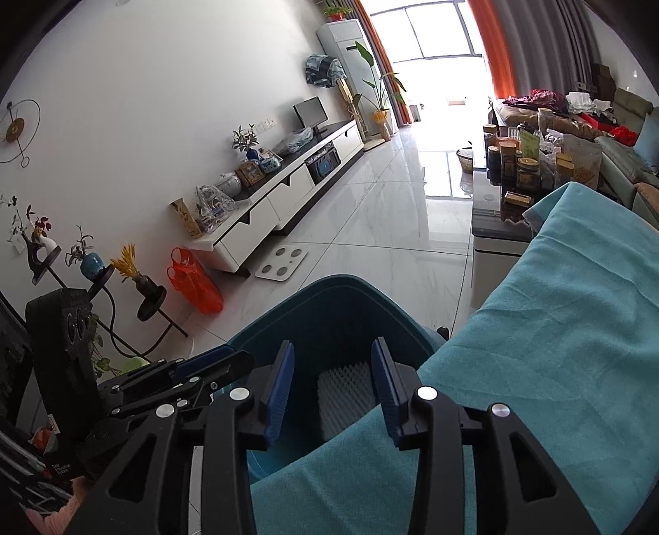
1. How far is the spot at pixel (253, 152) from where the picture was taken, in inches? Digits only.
67
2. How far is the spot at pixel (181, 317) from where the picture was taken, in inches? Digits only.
59
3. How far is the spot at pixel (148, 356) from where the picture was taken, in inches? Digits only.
51
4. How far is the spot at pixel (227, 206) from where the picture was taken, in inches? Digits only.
59
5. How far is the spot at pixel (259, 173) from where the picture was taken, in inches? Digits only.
66
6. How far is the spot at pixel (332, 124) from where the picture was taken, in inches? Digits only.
93
